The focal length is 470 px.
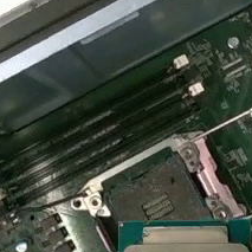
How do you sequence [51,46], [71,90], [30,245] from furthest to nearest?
[30,245] → [71,90] → [51,46]

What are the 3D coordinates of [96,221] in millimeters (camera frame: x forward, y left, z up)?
(315, 19, -63)

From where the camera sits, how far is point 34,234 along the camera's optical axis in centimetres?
32.4

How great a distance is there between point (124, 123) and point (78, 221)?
7.3 cm

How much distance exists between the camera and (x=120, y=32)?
0.767 ft

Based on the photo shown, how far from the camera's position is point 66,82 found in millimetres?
277

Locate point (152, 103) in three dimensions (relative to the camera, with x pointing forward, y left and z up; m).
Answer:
(0.318, -0.018, 0.015)

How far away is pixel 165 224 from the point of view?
6.42 inches

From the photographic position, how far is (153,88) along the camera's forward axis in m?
0.319

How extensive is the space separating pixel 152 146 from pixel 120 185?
34 millimetres

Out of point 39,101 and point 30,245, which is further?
point 30,245

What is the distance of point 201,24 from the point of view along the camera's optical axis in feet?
1.004

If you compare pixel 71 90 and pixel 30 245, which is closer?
pixel 71 90

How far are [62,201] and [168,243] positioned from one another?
6.73 inches

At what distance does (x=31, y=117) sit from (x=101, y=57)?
0.293 feet

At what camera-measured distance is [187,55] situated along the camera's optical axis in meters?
0.320

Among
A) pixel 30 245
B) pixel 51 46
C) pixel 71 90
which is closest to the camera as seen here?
pixel 51 46

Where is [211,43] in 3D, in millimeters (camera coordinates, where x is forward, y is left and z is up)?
(319, -59, 57)

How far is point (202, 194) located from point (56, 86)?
119 millimetres

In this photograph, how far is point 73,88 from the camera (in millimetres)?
298

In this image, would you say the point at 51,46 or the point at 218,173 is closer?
the point at 51,46

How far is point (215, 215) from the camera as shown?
1.005ft

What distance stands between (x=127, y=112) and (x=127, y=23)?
0.104 meters
